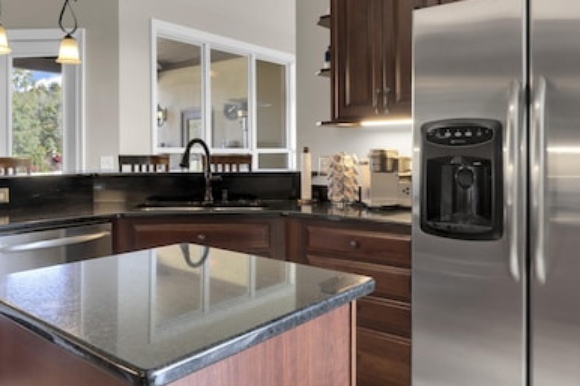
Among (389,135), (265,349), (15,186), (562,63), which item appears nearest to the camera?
(265,349)

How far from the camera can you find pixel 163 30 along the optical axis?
487 cm

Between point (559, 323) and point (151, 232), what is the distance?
1.77 metres

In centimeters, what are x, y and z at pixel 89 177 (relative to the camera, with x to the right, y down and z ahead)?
(-124, -9, 287)

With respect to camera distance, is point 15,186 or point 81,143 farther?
point 81,143

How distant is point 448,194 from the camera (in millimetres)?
1999

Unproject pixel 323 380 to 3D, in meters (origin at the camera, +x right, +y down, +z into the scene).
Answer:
(0.07, 0.39, 1.06)

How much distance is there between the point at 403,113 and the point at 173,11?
3368mm

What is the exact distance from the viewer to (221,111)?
19.3 ft

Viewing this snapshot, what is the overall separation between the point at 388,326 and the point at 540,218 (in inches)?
33.0

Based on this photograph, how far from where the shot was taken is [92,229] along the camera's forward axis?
2284 mm

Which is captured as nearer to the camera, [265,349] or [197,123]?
[265,349]

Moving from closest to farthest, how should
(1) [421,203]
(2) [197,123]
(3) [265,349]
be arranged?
(3) [265,349], (1) [421,203], (2) [197,123]

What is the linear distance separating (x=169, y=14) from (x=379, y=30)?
10.1ft

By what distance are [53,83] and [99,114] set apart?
0.59 m

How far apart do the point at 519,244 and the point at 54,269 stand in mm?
1529

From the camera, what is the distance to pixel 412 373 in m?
2.11

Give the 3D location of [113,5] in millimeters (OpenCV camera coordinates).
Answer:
(-1684, -1792, 4382)

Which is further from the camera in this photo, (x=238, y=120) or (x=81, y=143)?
(x=238, y=120)

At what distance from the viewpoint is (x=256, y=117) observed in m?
6.34

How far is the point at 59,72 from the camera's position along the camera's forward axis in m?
4.49

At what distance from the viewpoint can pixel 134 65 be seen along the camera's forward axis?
15.0 feet

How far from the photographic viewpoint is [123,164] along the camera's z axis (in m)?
4.21
